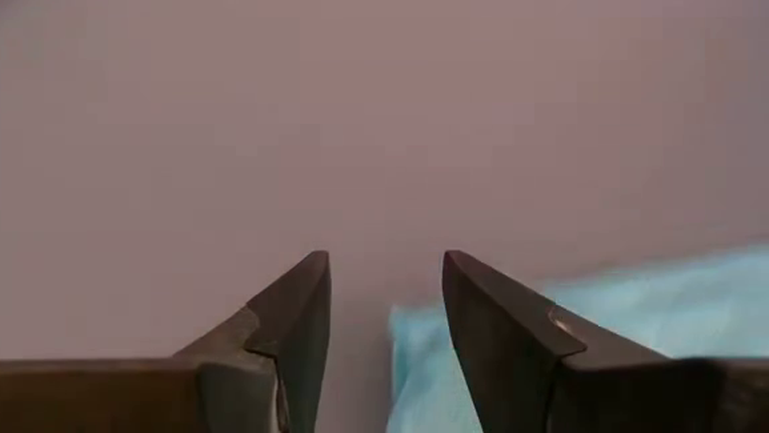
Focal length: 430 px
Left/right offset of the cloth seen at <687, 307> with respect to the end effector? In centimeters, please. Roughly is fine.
Right: 13 centimeters.

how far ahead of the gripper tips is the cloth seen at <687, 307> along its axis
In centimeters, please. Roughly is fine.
~5 centimeters.

